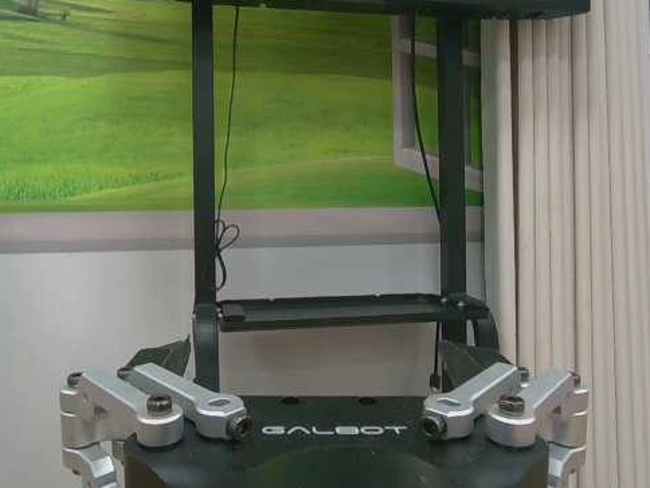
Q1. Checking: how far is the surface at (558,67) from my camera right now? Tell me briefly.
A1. Looks like 1.138m.

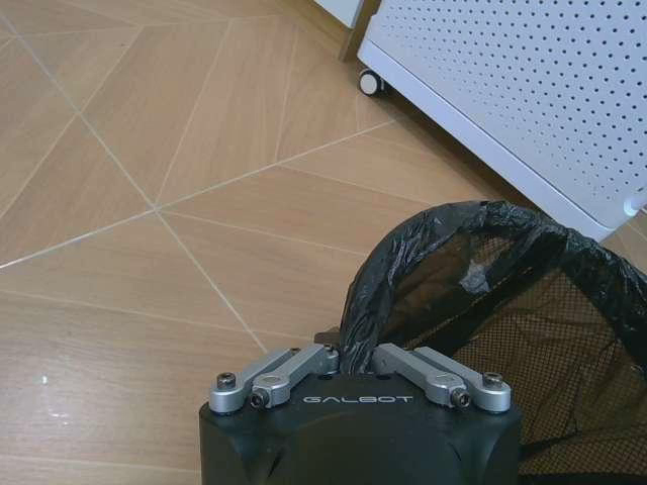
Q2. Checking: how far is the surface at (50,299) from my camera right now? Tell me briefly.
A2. Looks like 0.404m.

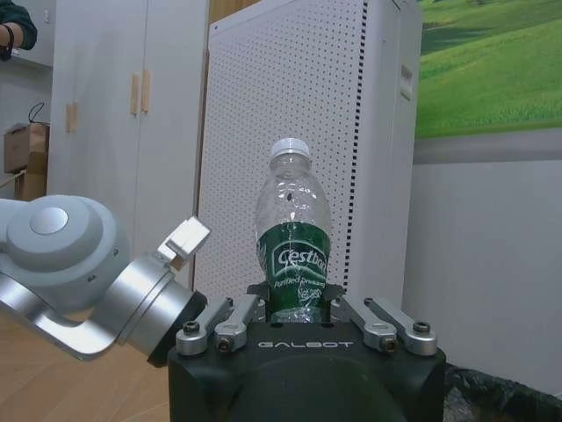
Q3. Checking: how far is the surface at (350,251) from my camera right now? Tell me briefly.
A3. Looks like 0.720m.

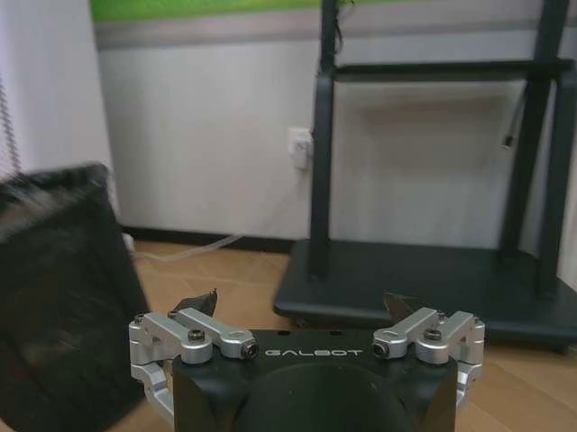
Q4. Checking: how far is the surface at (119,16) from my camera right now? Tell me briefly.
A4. Looks like 1.149m.

